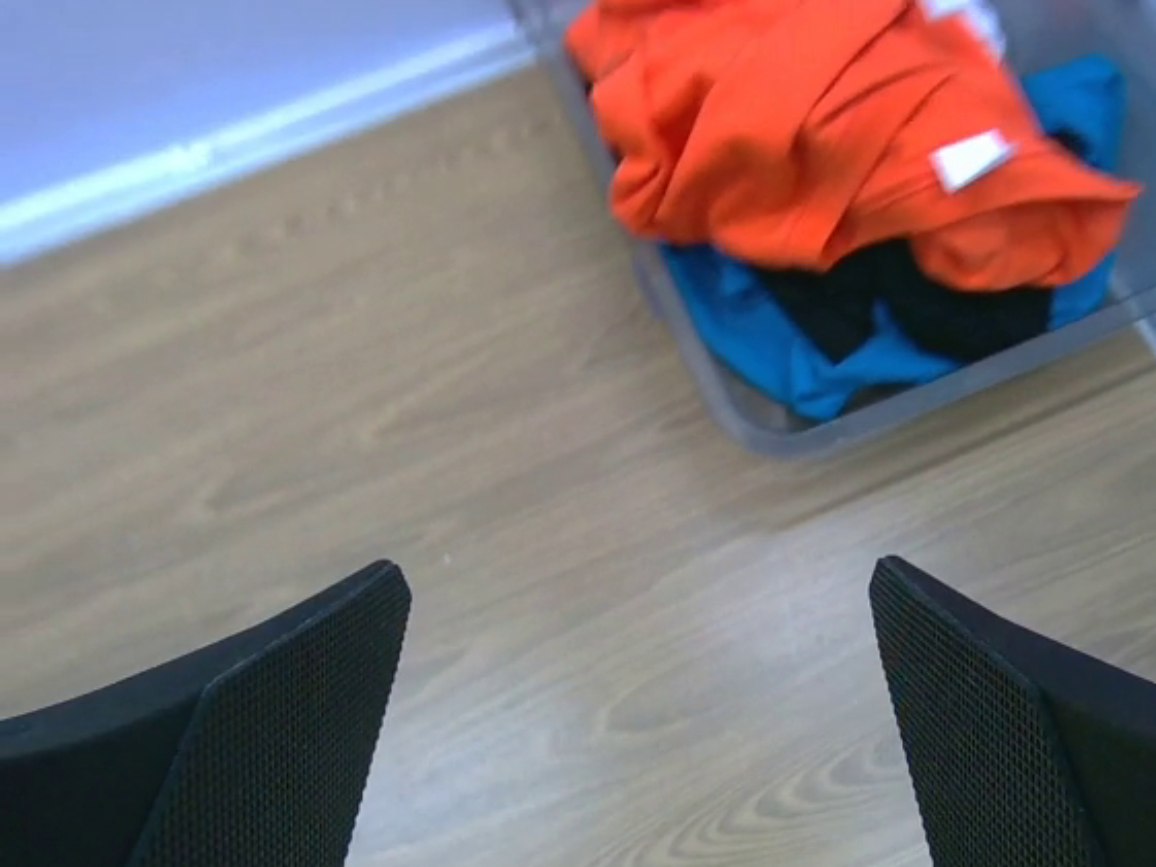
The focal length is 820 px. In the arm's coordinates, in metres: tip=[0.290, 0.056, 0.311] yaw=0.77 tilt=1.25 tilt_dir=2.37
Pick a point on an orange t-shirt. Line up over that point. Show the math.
Orange t-shirt: at (775, 110)
Spot straight below the gripper: (707, 718)
Offset right in the image ≈ 0.043 m
Offset up in the image ≈ 0.231 m
Image right, in the arm's axes = (cos(yaw), sin(yaw)) = (cos(0.77), sin(0.77)) = (0.718, 0.696)
Image up, in the arm's axes = (-sin(yaw), cos(yaw)) = (-0.696, 0.718)
Move = offset right * image right + offset up * image up = 0.043 * (0.718, 0.696) + 0.231 * (-0.696, 0.718) = (-0.130, 0.196) m
Target = tip + move = (0.290, 0.056) + (-0.130, 0.196) = (0.160, 0.252) m
Length of the move = sqrt((-0.130)^2 + 0.196^2) = 0.235 m
Lined up to begin with (within 0.02 m)? 0.235 >= 0.02, so no
